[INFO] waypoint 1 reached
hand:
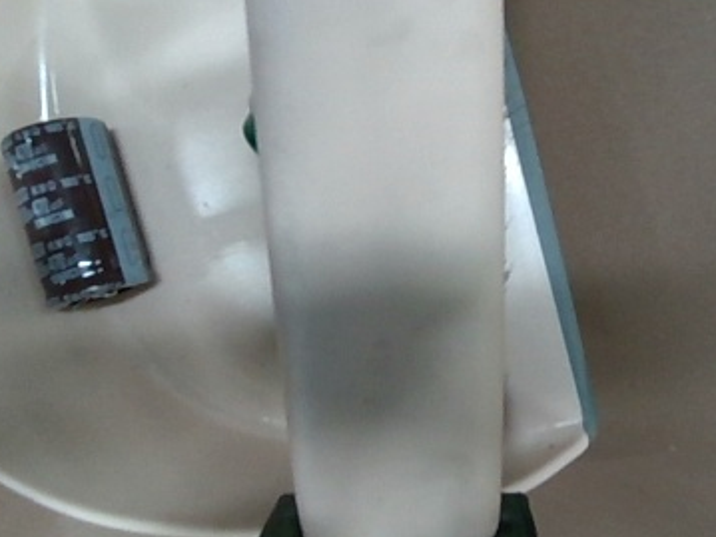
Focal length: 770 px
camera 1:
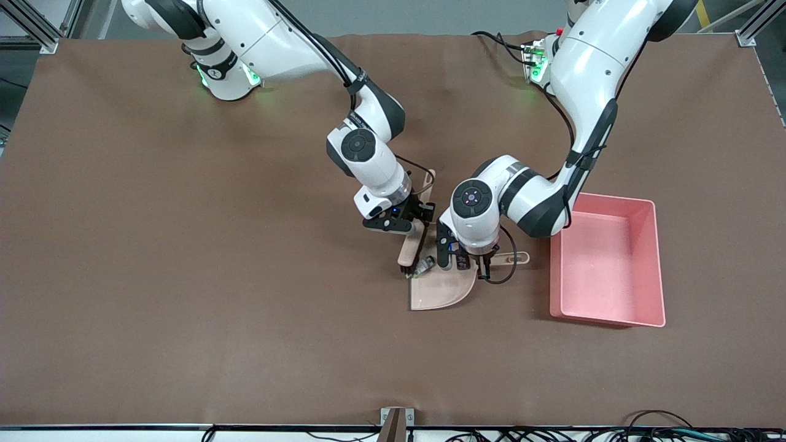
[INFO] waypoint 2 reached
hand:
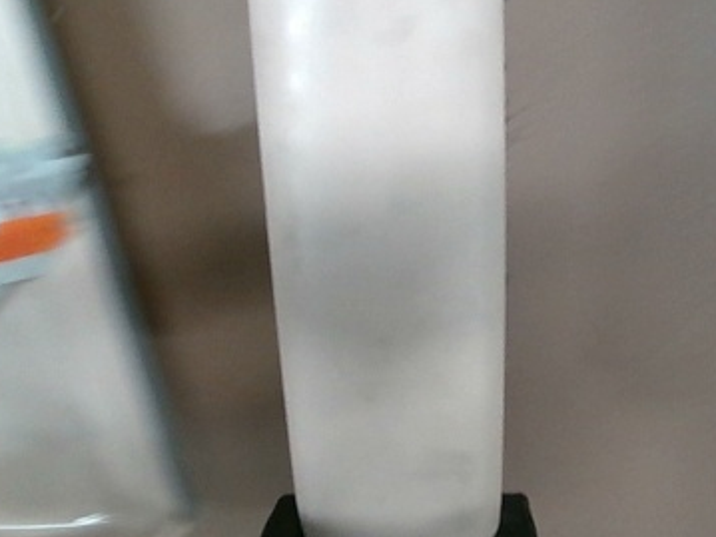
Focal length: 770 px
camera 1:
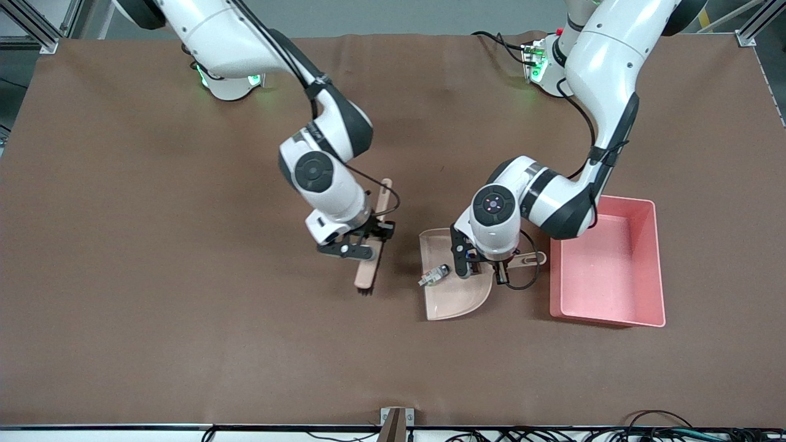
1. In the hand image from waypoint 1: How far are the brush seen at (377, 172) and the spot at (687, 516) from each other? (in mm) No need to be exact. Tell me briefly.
Straight line: 140 mm.
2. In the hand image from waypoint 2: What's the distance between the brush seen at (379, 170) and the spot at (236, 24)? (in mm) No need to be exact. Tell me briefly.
~185 mm
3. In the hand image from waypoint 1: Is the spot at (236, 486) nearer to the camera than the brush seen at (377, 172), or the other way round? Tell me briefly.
The brush seen at (377, 172), by the look of it.
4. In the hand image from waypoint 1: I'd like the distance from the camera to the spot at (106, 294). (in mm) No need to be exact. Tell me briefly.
Roughly 221 mm.
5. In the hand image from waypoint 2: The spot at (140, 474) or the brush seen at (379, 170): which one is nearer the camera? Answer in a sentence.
That's the brush seen at (379, 170).
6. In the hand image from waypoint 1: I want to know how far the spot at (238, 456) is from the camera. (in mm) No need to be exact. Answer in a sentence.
That's 212 mm.
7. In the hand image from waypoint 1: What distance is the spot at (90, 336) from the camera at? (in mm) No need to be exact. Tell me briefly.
218 mm from the camera.
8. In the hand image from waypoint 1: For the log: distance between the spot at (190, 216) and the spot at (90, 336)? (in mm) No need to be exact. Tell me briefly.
Somewhere around 42 mm.
